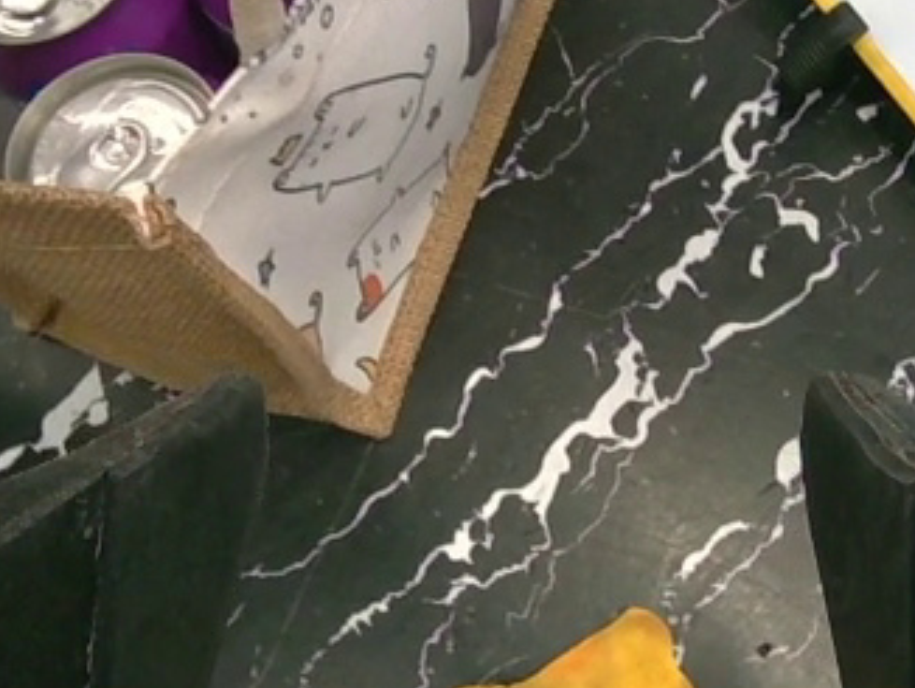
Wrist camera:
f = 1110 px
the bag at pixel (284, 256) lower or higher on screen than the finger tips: higher
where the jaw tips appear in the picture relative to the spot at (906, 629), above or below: above
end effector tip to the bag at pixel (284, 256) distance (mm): 151
